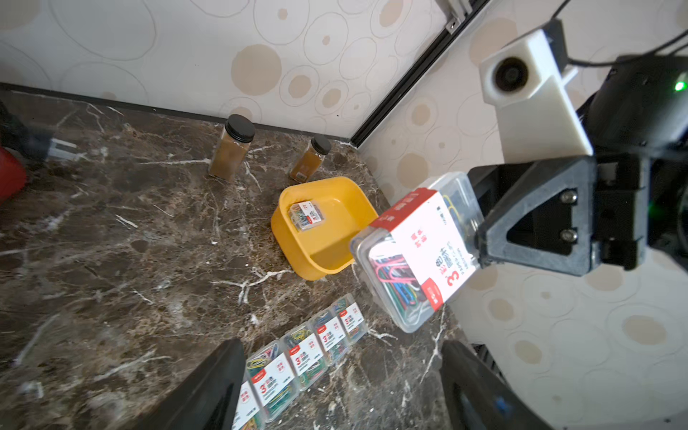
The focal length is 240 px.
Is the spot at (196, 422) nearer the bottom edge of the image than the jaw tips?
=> Yes.
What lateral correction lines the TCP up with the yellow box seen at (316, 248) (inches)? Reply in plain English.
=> Looks like 1.9 inches left.
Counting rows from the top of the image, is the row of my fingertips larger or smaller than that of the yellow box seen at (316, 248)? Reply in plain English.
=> The row number is larger for the fingertips.
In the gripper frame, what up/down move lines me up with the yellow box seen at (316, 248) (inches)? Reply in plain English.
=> It's 7.2 inches down.
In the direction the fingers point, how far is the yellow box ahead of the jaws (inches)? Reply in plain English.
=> Still 13.2 inches.
